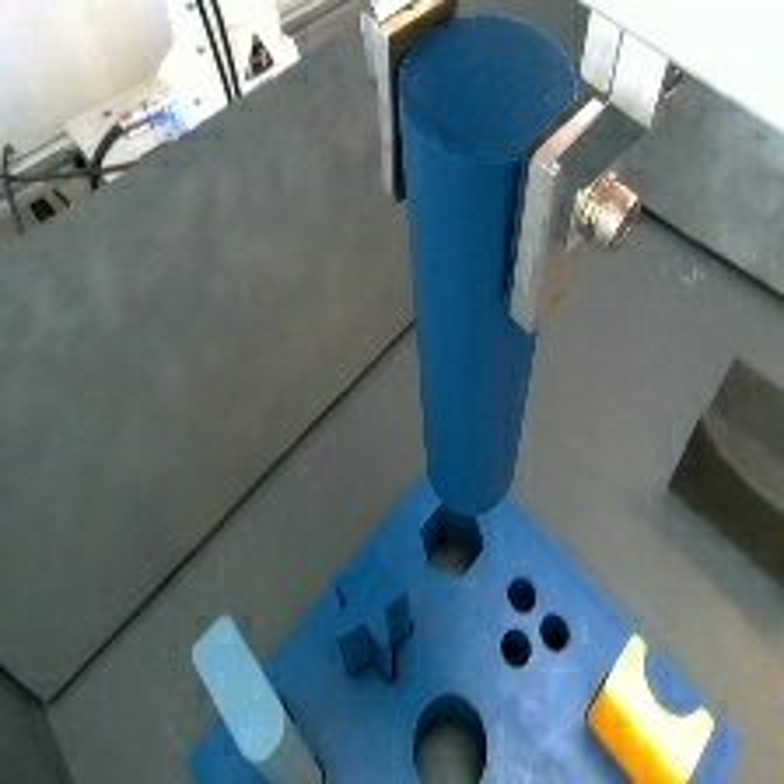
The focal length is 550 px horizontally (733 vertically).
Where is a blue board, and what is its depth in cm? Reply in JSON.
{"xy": [467, 638], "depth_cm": 34.5}
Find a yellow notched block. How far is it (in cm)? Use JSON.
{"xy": [656, 743], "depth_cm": 27.0}
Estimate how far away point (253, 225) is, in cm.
45.4
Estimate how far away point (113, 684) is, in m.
0.378
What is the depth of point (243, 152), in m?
0.450
